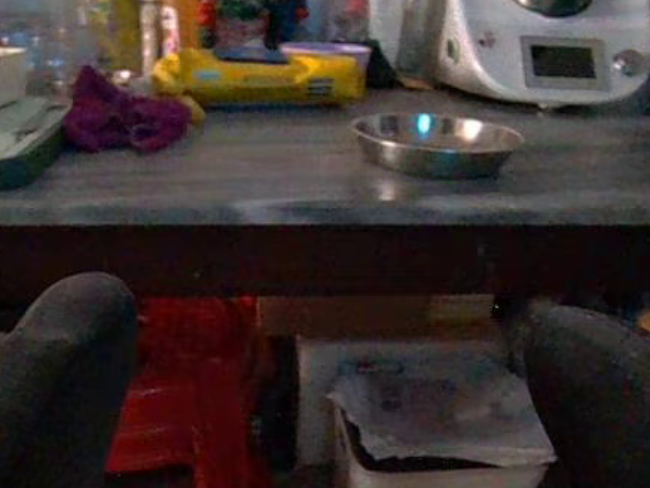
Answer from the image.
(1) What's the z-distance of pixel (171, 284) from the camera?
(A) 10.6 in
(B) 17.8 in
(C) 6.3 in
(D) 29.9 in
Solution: B
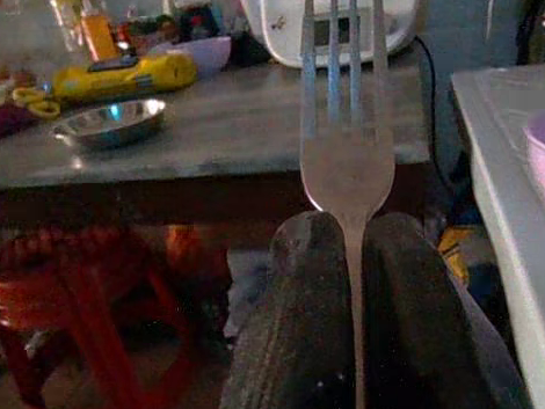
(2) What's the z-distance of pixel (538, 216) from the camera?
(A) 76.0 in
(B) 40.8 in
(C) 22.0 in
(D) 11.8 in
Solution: D
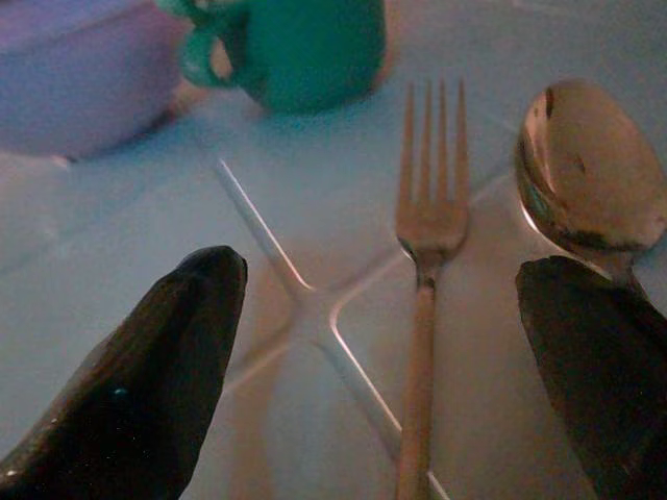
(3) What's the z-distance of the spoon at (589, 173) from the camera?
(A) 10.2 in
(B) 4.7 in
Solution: B
